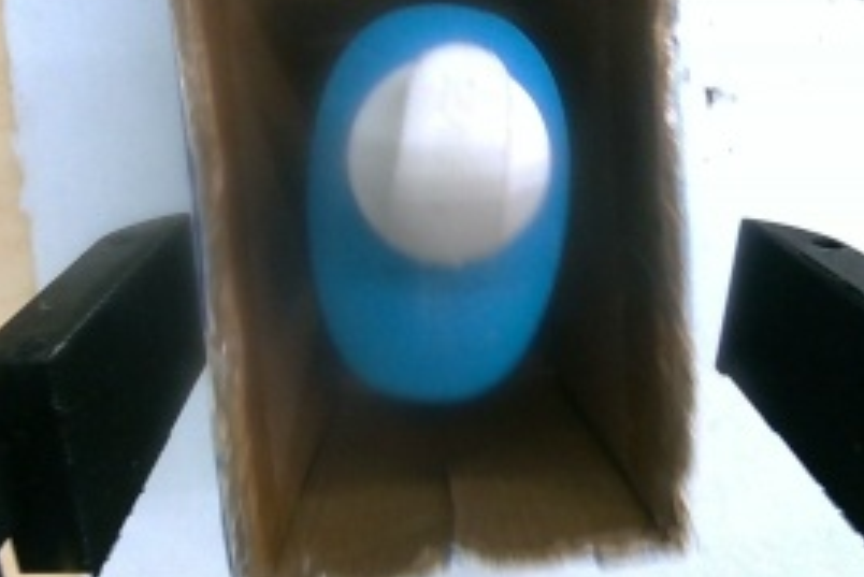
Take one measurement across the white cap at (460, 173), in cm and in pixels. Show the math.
True span ≈ 3.2 cm
Opposite edges: (384, 79), (511, 237)
Apparent span = √((511 − 384)² + (237 − 79)²) = 203 px
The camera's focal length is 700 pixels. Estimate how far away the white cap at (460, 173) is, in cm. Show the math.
Distance = focal length × true span ÷ apparent span = 700 × 3.2 ÷ 203 = 11.0 cm
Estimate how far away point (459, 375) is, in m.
0.13
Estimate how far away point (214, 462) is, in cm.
31.6
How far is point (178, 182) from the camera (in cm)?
31.0
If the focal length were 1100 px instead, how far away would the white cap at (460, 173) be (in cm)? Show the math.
Distance = focal length × true span ÷ apparent span = 1100 × 3.2 ÷ 203 = 17.3 cm
